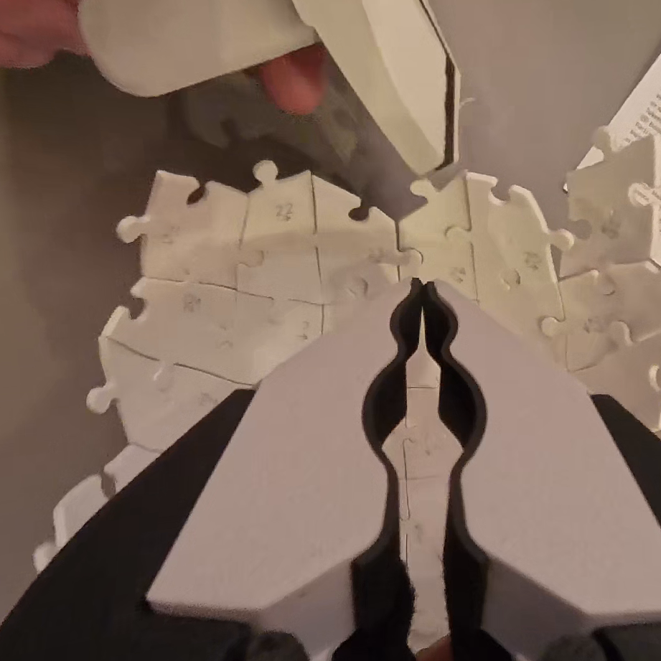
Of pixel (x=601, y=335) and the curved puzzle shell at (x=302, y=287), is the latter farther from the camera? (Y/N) Y.
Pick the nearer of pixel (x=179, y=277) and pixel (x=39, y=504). Pixel (x=179, y=277).
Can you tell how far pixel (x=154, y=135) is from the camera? 19.2 centimeters.
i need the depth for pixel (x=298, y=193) 15.1 centimeters.
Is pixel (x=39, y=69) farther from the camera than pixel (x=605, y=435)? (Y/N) Y.
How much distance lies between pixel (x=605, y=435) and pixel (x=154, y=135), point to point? 16.3 centimeters.
